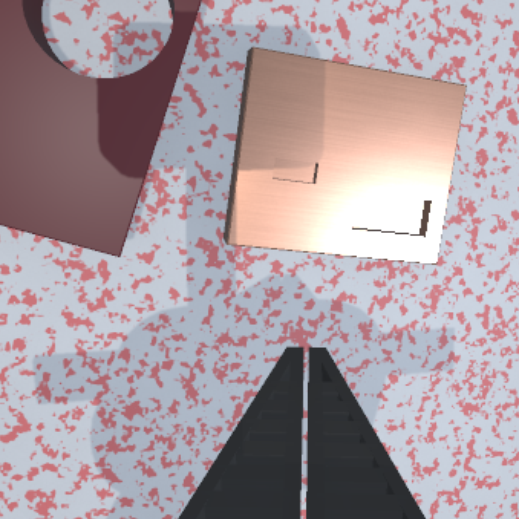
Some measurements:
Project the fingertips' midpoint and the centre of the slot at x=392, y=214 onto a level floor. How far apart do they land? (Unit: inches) 1.9 inches
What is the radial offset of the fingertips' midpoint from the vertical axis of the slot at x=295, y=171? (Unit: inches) 1.7 inches
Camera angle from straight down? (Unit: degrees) 16 deg
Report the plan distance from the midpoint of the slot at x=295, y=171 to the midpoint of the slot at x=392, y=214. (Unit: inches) 1.4 inches
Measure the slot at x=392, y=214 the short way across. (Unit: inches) 0.5 inches
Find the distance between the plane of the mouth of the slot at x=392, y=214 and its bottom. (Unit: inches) 0.2 inches
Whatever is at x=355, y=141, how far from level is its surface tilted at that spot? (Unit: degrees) 0 deg
